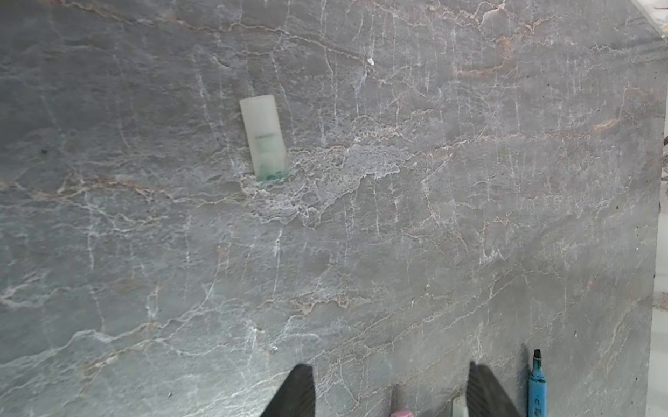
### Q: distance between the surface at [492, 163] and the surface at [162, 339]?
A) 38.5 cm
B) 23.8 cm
B) 23.8 cm

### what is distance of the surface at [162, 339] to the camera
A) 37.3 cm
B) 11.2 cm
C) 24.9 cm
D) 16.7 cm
D) 16.7 cm

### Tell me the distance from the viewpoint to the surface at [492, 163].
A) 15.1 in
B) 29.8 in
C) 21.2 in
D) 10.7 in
D) 10.7 in

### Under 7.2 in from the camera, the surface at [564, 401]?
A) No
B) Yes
A) No

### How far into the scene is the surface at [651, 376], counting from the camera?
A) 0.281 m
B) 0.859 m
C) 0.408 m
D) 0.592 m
D) 0.592 m

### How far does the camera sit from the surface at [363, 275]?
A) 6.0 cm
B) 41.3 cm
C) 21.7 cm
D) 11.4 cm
C) 21.7 cm

